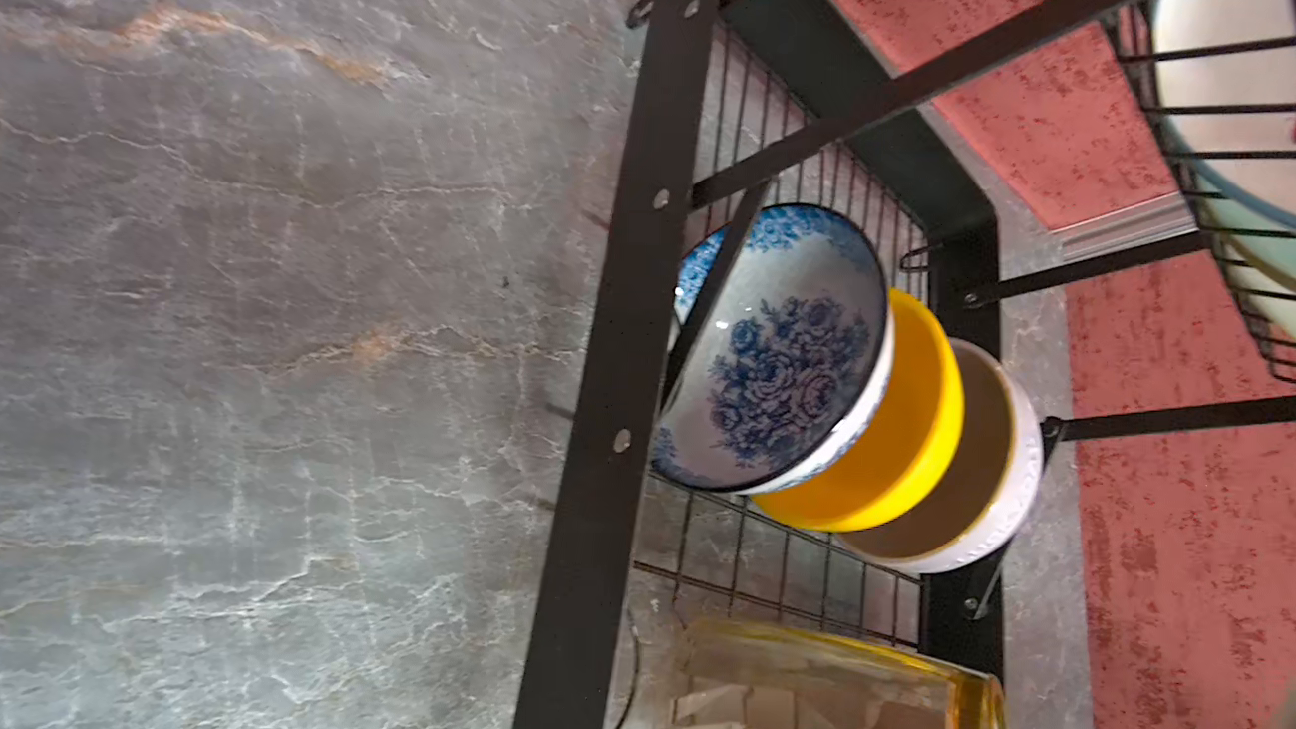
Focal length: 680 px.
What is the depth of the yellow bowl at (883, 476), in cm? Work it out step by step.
Physical span ≈ 9.1 cm
Edges: (819, 530), (947, 338)
Span in the image = √((947 − 819)² + (530 − 338)²) = 231 px
Depth = focal length × physical span / span in the image = 680 × 9.1 / 231 = 26.8 cm
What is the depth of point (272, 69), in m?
0.235
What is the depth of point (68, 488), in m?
0.185
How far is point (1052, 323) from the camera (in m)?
0.701
